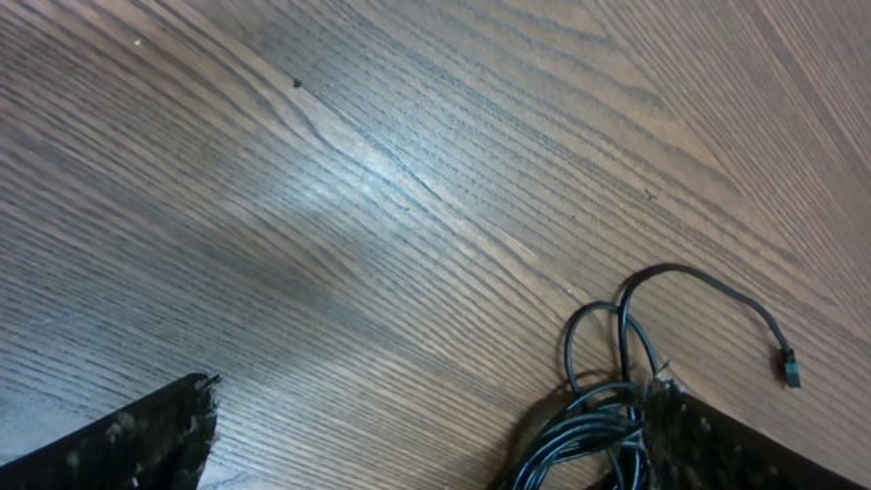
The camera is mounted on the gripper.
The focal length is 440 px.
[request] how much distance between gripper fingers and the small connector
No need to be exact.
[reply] 37 centimetres, roughly.
